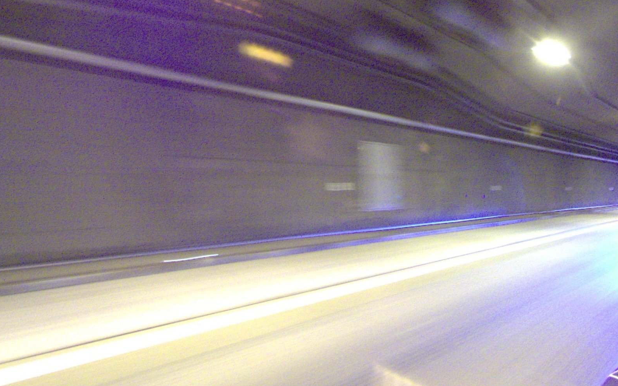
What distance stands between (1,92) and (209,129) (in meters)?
3.52

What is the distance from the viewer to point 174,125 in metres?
7.86

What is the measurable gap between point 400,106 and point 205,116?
7.15 m

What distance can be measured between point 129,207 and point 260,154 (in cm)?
316

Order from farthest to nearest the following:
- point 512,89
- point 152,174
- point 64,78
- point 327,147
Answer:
point 512,89
point 327,147
point 152,174
point 64,78

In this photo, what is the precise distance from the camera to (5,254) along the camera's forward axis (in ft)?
19.9

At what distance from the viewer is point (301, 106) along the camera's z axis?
1010 centimetres

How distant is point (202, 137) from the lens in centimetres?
825

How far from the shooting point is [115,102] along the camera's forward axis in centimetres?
712

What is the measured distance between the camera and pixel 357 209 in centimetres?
1144

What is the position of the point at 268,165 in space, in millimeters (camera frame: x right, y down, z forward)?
(-975, -641, 9366)

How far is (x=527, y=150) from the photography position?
19908 millimetres

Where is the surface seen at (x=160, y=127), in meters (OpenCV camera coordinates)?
(-2.95, -1.26, 7.66)

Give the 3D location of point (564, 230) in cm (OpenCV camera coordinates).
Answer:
(874, 122, 1323)

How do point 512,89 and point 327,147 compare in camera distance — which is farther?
point 512,89

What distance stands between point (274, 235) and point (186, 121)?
3.28 meters

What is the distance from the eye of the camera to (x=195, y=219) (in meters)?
8.10

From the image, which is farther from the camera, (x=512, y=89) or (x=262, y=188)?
(x=512, y=89)

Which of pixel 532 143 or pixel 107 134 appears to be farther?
pixel 532 143

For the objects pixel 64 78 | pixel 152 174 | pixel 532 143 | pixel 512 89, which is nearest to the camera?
pixel 64 78

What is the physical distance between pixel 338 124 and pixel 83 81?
635 centimetres

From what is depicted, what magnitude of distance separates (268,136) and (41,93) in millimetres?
4561

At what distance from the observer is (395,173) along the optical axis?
41.3 feet
